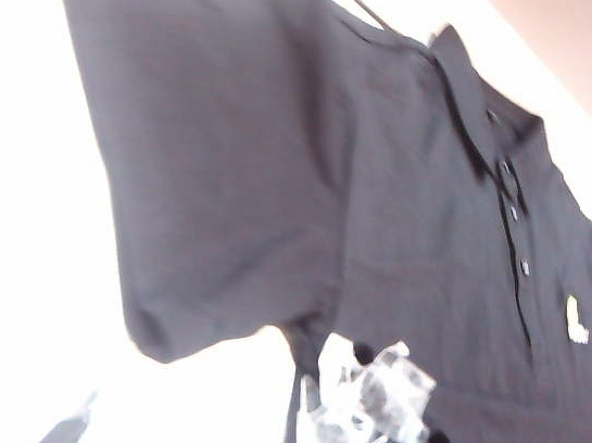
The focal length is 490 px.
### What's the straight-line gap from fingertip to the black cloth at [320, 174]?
about 6.4 in

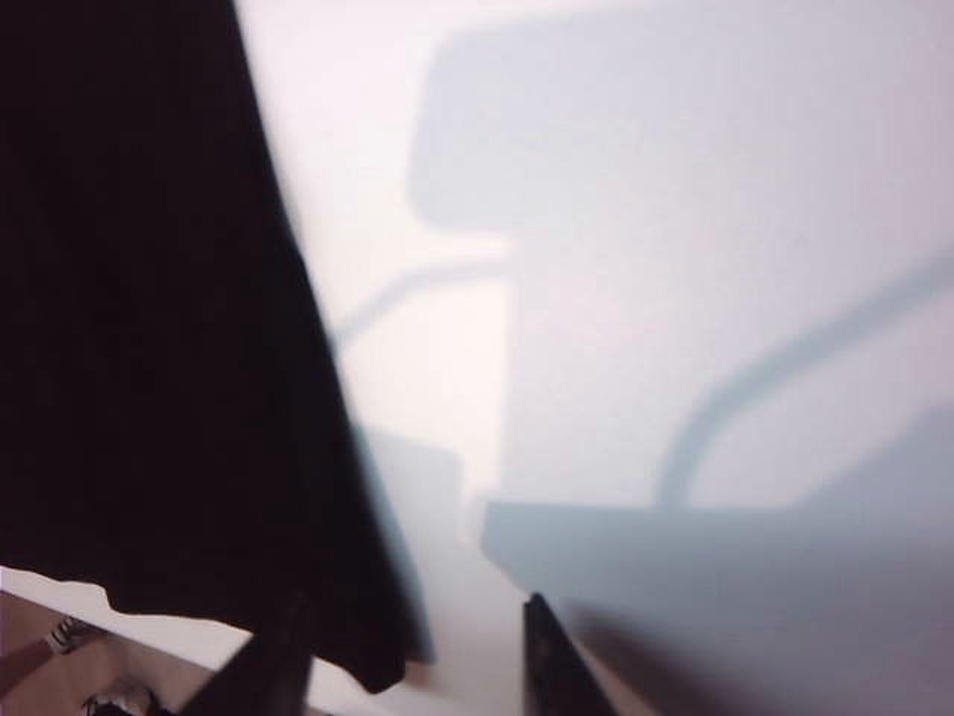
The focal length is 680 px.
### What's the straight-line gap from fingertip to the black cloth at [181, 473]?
about 4.1 in

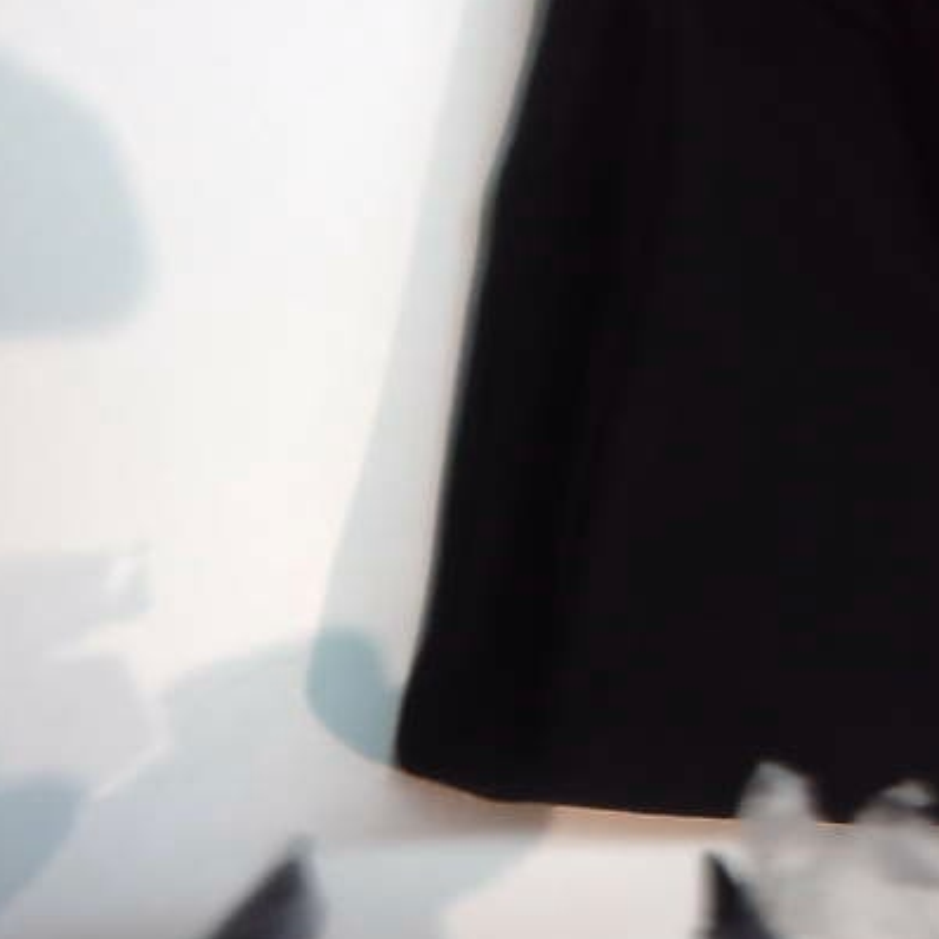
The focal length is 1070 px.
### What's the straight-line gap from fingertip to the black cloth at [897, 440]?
about 6.1 in

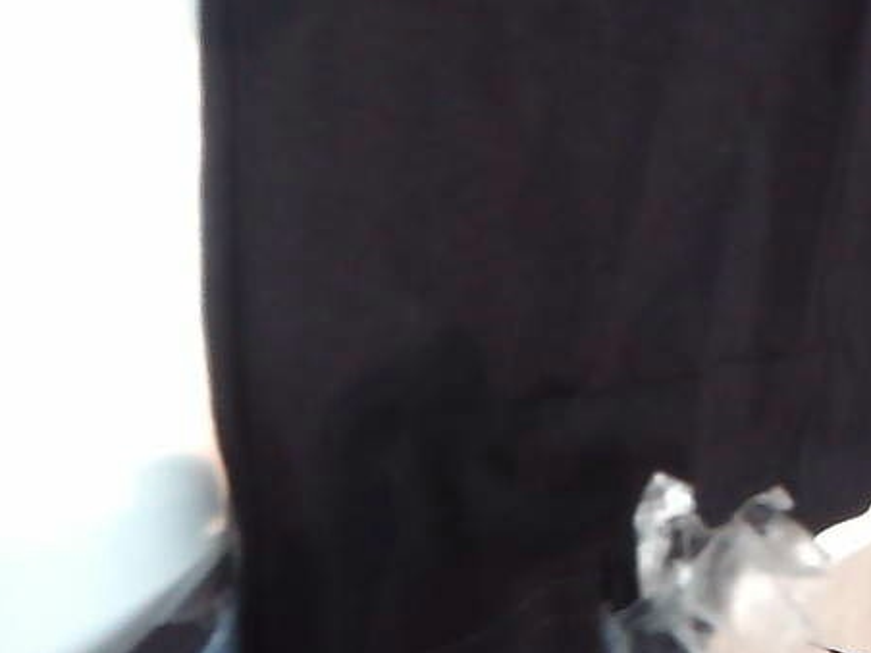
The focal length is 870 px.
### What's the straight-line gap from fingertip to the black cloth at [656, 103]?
about 3.0 in

